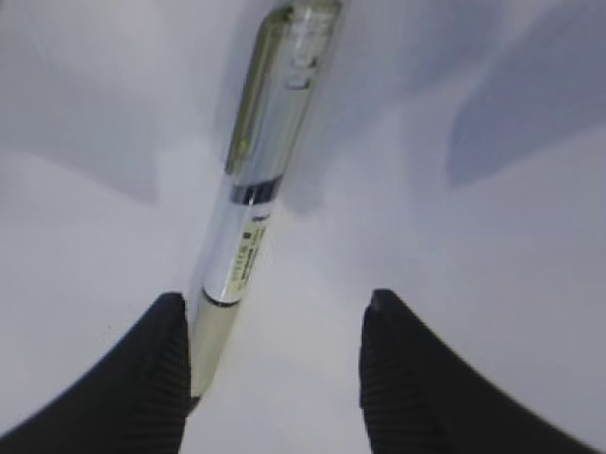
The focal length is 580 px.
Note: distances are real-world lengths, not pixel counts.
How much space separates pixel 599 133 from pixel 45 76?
133 millimetres

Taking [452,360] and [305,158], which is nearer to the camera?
[452,360]

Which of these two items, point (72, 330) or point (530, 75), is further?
point (72, 330)

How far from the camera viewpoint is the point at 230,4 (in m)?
0.127

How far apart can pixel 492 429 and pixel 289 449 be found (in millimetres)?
150

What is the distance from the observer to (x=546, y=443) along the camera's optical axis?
71mm

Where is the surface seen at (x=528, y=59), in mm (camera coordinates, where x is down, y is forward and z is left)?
(-37, 129, -50)

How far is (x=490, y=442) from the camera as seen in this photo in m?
0.072

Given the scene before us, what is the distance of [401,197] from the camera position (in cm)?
15.1

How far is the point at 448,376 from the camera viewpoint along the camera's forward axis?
87mm

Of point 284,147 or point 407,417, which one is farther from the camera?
point 284,147

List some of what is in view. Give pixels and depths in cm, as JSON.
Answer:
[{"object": "green clip", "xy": [255, 87], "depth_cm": 13.1}]

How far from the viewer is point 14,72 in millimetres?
140

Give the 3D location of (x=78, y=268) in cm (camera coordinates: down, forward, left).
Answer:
(1.2, 17.3, 6.7)

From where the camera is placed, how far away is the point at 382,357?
0.341 ft

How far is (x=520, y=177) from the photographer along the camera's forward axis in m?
0.145

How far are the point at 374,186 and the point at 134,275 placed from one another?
0.076 metres
